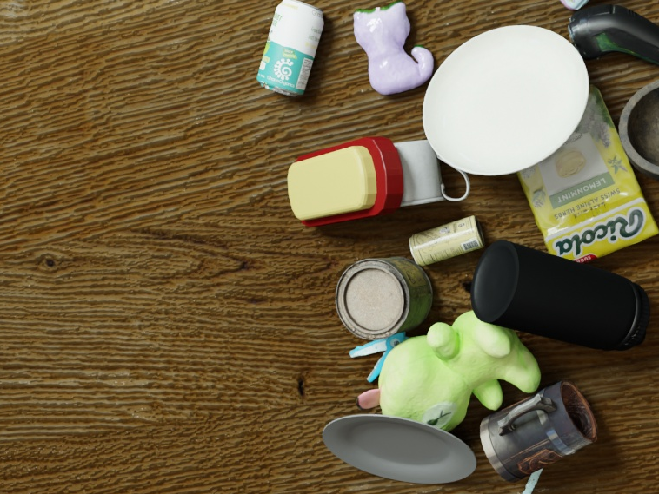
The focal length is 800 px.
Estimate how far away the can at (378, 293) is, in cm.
90.4
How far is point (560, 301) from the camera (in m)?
0.803
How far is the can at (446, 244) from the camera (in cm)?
91.2
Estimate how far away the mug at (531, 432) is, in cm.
88.2
